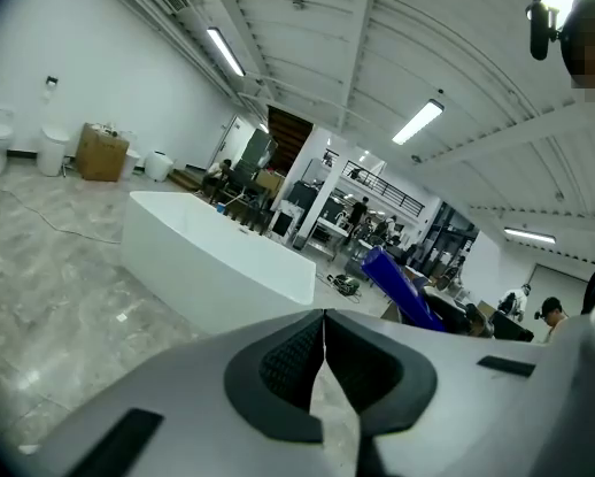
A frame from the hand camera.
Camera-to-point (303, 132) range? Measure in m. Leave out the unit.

4.04

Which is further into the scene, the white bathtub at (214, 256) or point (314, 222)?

point (314, 222)

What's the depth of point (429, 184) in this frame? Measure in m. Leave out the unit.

3.15

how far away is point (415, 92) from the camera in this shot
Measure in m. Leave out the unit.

1.36

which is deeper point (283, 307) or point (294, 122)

point (294, 122)

